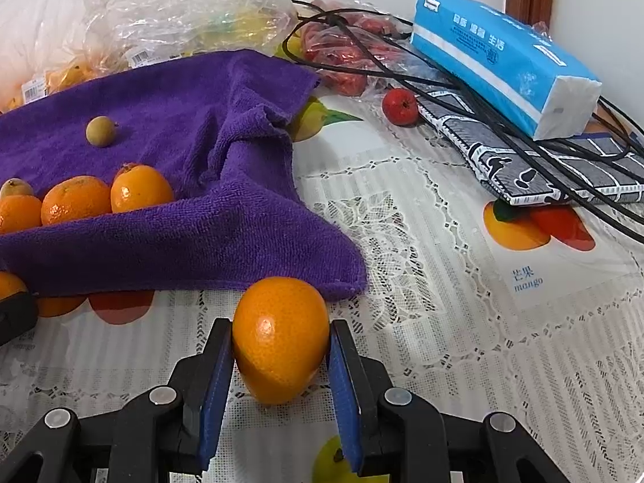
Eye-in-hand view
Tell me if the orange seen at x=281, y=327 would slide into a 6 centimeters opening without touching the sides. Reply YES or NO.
YES
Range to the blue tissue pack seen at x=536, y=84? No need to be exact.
It's roughly 17 centimeters from the lens.
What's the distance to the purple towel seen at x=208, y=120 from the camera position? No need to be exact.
The camera is 23 centimeters from the purple towel seen at x=208, y=120.
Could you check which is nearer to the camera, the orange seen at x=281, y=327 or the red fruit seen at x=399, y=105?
Should be the orange.
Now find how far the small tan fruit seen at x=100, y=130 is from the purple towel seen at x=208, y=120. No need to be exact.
~9 centimeters
